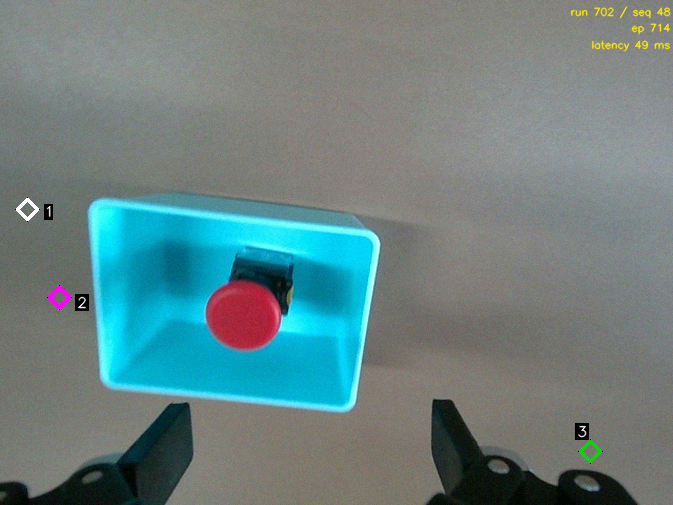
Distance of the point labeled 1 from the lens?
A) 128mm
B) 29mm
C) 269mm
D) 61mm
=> C
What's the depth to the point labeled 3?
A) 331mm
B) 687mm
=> A
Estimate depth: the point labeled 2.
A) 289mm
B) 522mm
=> A
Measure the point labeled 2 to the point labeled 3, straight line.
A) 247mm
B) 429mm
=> B
